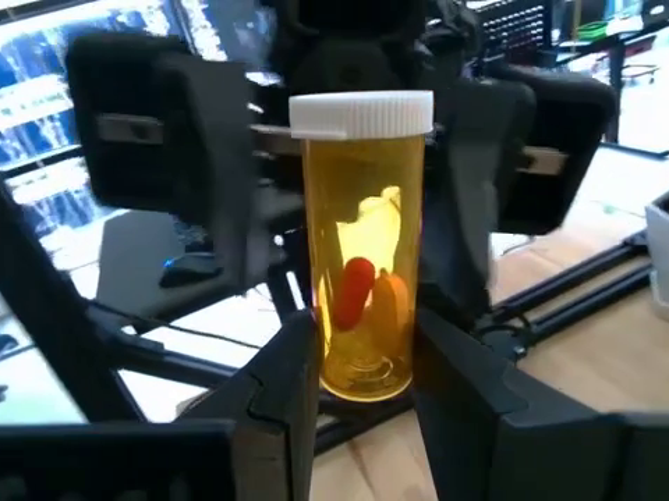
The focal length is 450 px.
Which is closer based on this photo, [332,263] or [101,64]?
[332,263]

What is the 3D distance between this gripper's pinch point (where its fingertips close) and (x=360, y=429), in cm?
44.3

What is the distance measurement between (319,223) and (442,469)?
0.051 meters

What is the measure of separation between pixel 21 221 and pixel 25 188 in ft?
10.571

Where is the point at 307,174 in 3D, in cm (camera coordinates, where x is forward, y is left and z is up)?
(8.8, 0.5, 1.5)

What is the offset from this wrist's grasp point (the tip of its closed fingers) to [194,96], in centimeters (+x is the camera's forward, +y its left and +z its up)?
(1.8, 4.7, 6.3)

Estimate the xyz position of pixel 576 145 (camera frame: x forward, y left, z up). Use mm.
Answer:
(148, -79, 34)

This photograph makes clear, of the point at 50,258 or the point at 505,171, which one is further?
the point at 50,258

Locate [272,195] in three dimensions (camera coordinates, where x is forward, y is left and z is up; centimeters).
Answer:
(14.1, 1.9, 1.7)

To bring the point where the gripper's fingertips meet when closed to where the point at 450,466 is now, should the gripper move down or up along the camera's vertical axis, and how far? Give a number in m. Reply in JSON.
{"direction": "down", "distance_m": 0.018}

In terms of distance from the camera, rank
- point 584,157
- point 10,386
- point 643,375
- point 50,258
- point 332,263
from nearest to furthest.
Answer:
point 332,263, point 584,157, point 50,258, point 643,375, point 10,386

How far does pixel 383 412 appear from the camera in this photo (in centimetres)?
51.7

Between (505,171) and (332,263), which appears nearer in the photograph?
(332,263)

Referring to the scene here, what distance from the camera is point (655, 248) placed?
535 millimetres

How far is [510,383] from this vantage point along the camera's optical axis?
0.229 ft

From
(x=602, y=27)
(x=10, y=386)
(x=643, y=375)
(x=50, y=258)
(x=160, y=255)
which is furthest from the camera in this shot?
(x=602, y=27)

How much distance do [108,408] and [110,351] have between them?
56mm

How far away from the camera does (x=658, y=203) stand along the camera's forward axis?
0.522 meters

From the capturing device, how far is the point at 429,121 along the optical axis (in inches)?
3.29

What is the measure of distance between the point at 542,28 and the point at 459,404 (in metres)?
2.558

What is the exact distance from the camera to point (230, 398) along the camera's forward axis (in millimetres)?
63

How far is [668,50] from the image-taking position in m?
4.194

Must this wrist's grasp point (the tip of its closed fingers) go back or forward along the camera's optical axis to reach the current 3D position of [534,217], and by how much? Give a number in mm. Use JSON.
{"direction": "forward", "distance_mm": 47}

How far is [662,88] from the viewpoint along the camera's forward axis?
3.582m

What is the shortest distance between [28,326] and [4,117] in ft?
10.571

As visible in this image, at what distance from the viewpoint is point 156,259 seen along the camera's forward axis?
0.922 m

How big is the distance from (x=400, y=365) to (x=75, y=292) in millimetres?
331
